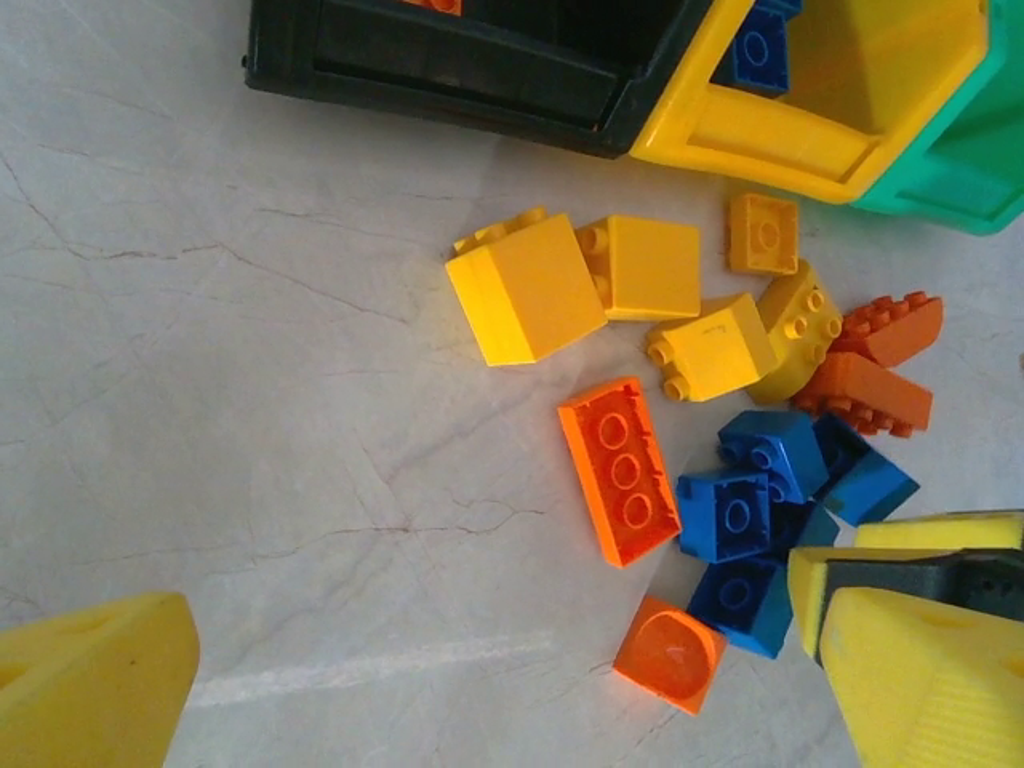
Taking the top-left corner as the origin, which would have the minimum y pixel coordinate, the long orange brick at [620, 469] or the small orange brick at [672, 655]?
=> the long orange brick
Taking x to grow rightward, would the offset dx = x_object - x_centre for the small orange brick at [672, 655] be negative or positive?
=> positive
